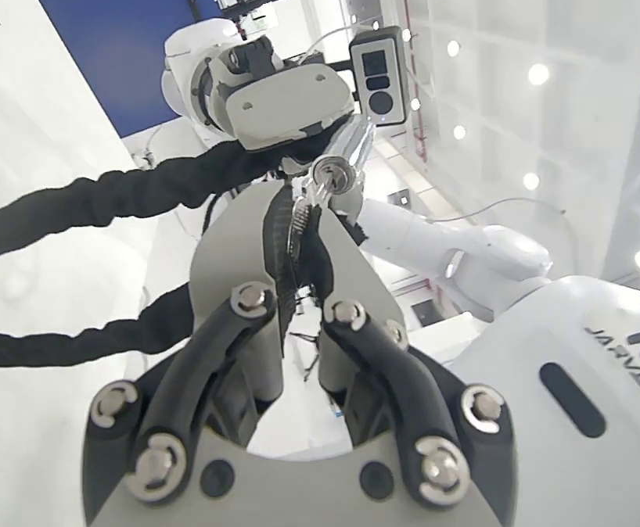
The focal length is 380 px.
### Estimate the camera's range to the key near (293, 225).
Estimated at 12.1 centimetres.

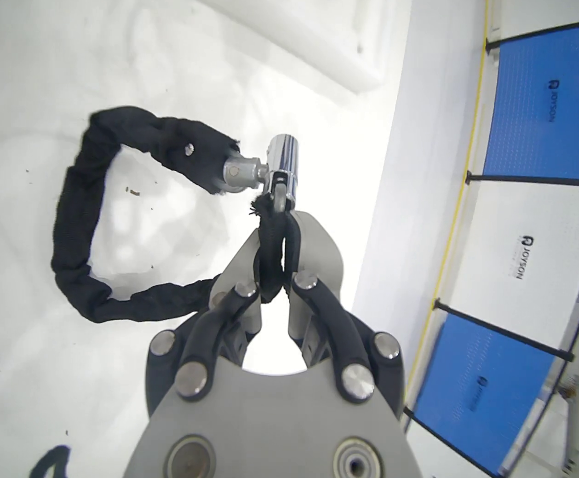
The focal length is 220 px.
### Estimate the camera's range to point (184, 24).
Estimated at 18.6 centimetres.

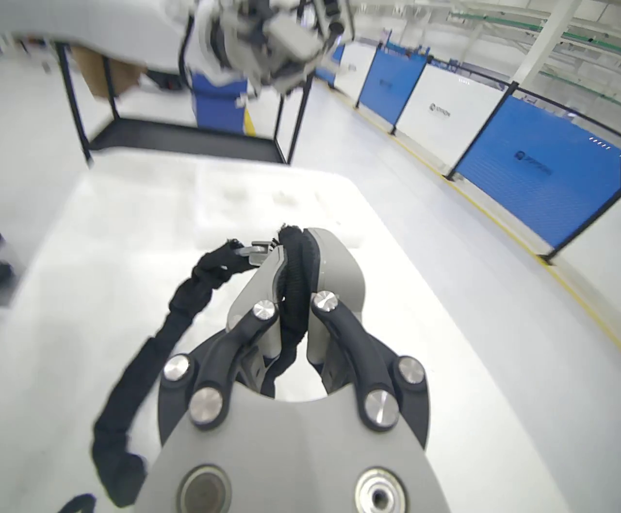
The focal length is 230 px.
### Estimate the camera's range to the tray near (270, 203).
Estimated at 41.3 centimetres.

